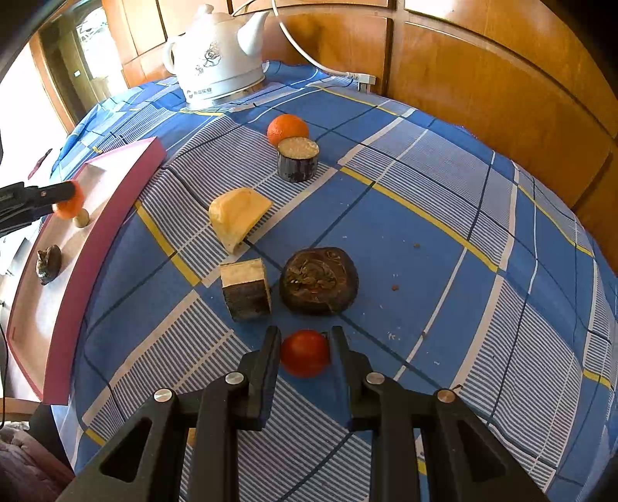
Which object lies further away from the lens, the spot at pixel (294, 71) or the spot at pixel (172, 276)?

spot at pixel (294, 71)

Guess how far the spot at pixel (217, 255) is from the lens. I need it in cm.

16.3

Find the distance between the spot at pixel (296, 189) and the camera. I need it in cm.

19.0

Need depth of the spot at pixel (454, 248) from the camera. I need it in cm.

15.8

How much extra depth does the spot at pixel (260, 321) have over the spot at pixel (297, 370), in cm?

2.6

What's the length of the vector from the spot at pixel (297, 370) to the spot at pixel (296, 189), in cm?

14.1

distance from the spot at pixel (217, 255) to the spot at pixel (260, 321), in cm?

6.0

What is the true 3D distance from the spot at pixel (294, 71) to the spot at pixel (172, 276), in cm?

44.5

